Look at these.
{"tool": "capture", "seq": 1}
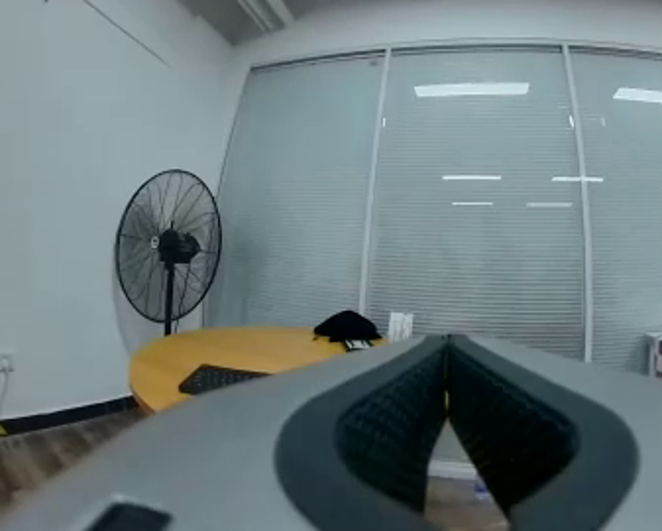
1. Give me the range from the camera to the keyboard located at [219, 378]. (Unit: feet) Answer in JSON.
{"estimate_ft": 2.5}
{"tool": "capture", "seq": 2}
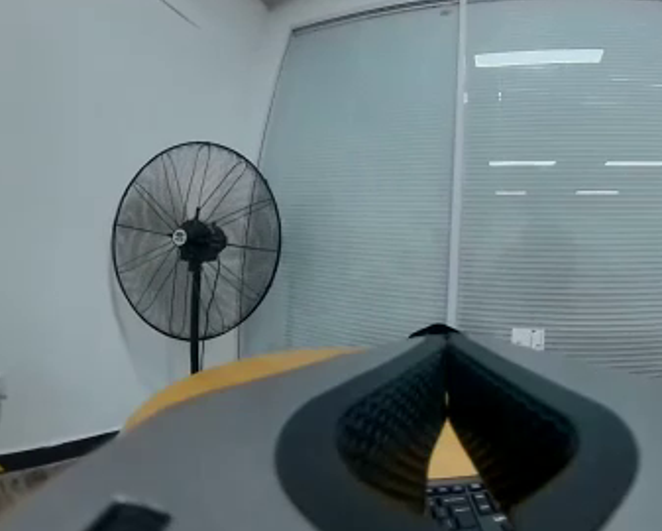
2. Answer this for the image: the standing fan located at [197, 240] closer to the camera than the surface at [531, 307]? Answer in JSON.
{"estimate": false}
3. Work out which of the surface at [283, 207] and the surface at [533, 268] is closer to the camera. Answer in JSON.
{"estimate": "surface at [533, 268]"}
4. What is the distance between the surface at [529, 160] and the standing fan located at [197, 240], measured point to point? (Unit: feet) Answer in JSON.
{"estimate_ft": 4.4}
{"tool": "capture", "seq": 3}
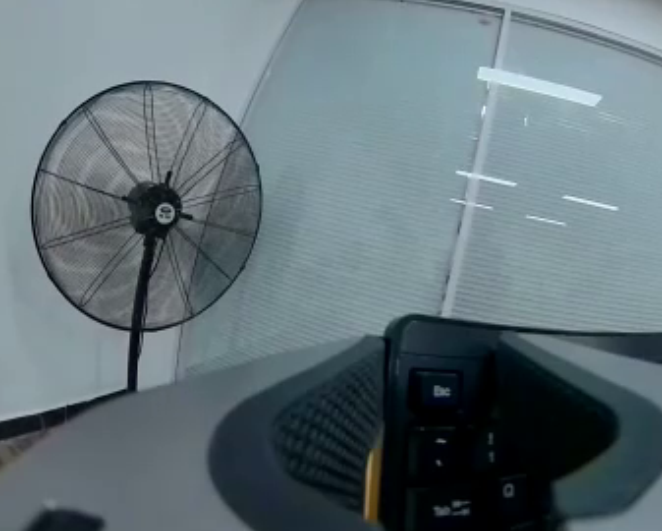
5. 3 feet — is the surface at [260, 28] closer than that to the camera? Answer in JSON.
{"estimate": false}
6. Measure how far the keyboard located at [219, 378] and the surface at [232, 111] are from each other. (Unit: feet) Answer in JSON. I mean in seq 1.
{"estimate_ft": 6.1}
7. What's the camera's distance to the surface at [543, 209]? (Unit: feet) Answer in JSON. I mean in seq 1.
{"estimate_ft": 3.7}
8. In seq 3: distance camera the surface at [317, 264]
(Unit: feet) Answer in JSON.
{"estimate_ft": 3.8}
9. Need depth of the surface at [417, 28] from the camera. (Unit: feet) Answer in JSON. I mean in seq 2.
{"estimate_ft": 3.7}
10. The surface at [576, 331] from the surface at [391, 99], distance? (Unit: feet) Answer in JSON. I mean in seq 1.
{"estimate_ft": 5.2}
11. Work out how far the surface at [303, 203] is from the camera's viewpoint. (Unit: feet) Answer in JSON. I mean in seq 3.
{"estimate_ft": 3.8}
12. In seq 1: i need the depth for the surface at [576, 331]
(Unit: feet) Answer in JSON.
{"estimate_ft": 3.5}
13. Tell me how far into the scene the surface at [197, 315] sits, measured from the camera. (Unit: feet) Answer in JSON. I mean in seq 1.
{"estimate_ft": 6.6}
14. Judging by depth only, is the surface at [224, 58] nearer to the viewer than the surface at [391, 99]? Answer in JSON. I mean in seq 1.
{"estimate": false}
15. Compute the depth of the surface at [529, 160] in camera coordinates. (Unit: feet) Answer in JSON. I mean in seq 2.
{"estimate_ft": 2.8}
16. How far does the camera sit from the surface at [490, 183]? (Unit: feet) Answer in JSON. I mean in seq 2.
{"estimate_ft": 3.1}
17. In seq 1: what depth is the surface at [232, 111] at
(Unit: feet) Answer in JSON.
{"estimate_ft": 6.5}
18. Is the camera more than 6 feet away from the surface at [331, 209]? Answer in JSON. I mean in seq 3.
{"estimate": false}
